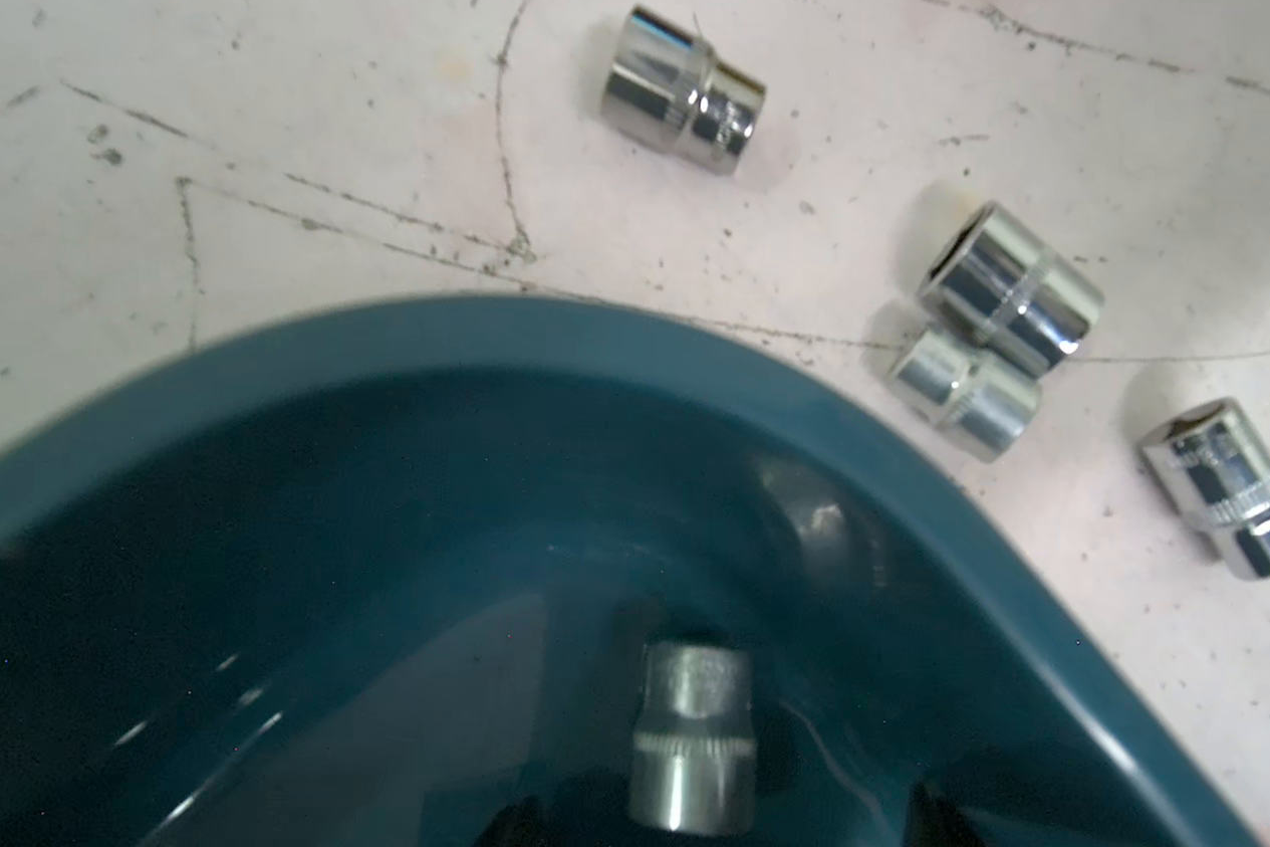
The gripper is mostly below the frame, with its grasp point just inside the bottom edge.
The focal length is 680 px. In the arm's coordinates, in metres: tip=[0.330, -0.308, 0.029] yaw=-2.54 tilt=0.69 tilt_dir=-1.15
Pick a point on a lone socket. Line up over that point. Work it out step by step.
Lone socket: pixel (694, 746)
Spot straight below the gripper: (726, 844)
Gap right in the picture ~ -0.005 m
Gap up in the picture ~ 0.013 m
Picture right, in the arm's axes = (cos(yaw), sin(yaw)) = (cos(-2.54), sin(-2.54)) = (-0.824, -0.566)
Picture up, in the arm's axes = (-sin(yaw), cos(yaw)) = (0.566, -0.824)
Move = gap right * picture right + gap up * picture up = -0.005 * (-0.824, -0.566) + 0.013 * (0.566, -0.824) = (0.011, -0.008) m
New position = tip + move = (0.330, -0.308) + (0.011, -0.008) = (0.341, -0.316) m
Length of the move = sqrt(0.011**2 + (-0.008)**2) = 0.014 m
Lined up before moving (within 0.02 m)? 0.014 < 0.02, so yes
